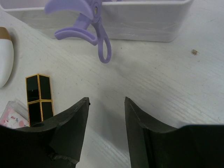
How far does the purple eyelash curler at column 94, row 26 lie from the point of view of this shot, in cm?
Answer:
12.0
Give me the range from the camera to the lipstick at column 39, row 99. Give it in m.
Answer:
0.178
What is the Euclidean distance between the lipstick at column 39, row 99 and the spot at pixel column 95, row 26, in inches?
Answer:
4.8
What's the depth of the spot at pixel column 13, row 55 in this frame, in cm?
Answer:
22.1
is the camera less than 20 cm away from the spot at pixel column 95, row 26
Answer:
yep
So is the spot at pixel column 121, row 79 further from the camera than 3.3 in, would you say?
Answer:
yep
